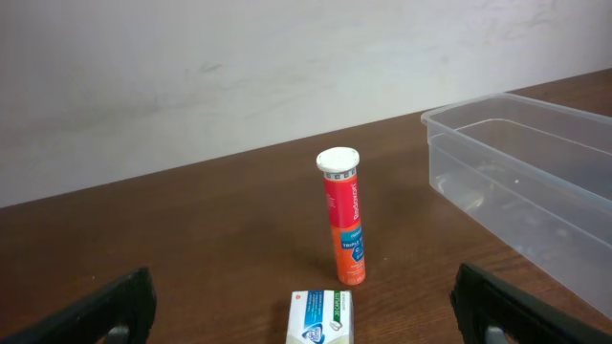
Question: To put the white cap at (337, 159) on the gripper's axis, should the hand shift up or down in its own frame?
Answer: In the gripper's frame, pointing straight at the white cap at (337, 159) requires the gripper to move down.

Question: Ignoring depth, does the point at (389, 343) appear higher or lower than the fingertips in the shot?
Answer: The point at (389, 343) is lower in the shot.

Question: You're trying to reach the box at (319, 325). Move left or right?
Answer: In the photo, the box at (319, 325) is found to the right of the gripper.

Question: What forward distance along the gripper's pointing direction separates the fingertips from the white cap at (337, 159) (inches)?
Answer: The approach-axis offset between the TCP and the white cap at (337, 159) is 6.0 in.

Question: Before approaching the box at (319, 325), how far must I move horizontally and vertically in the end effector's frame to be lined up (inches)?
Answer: The sideways and vertical offset from the gripper's axis to the box at (319, 325) is 0.4 in to the right and 5.5 in down.

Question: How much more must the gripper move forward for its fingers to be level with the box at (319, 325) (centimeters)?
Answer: Moving straight along its axis, the tool tip reaches the level of the box at (319, 325) after 9.3 cm.

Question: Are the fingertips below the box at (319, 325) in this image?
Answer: Nope.

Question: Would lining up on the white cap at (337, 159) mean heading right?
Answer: Yep

